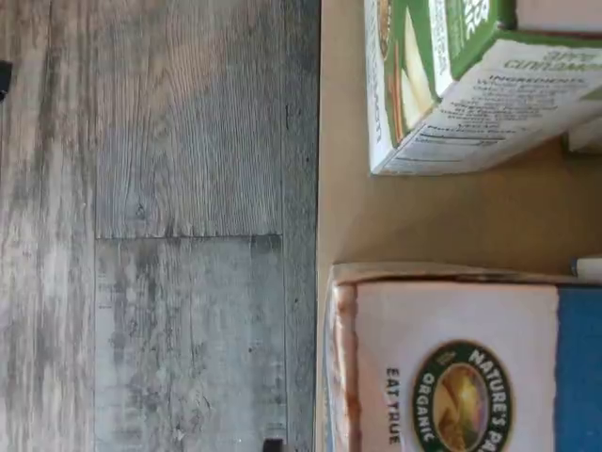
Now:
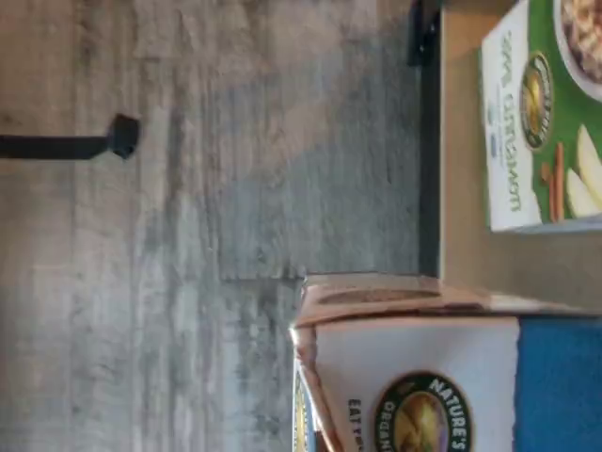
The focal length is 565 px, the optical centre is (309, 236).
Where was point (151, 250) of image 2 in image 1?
[19, 205]
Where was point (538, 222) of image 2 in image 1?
[391, 148]
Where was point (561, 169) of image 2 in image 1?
[397, 72]
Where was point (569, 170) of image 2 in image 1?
[401, 71]
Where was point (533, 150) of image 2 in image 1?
[384, 59]
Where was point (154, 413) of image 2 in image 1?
[20, 386]
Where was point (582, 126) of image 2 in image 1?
[406, 8]
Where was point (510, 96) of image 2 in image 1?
[373, 5]
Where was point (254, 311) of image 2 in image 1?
[132, 273]
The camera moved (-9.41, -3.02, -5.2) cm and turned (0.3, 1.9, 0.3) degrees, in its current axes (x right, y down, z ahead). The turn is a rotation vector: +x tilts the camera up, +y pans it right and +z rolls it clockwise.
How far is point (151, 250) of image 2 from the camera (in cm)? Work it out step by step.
In image 1: (19, 205)
Lens distortion: small
With the camera's turn undone = (19, 205) rotated by (-0.3, -1.9, -0.3) degrees = (-5, 209)
Shift in x = -5 - 151 = -156 px
Pixels from centre = -5 - 309 = -314 px
Depth = (focal length · move right - pixels from centre · move ahead) / shift = (565 · (-9.41) - (-314) · (-5.2)) / (-156) = (-5316.65 - 1632.8) / (-156) = -6949.45 / (-156) = 44.5 cm
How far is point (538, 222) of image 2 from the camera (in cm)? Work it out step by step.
In image 1: (391, 148)
Lens distortion: small
With the camera's turn undone = (391, 148) rotated by (-0.3, -1.9, -0.3) degrees = (371, 151)
Shift in x = 371 - 538 = -167 px
Pixels from centre = 371 - 309 = 62 px
Depth = (focal length · move right - pixels from centre · move ahead) / shift = (565 · (-9.41) - 62 · (-5.2)) / (-167) = (-5316.65 - (-322.4)) / (-167) = -4994.25 / (-167) = 29.9 cm
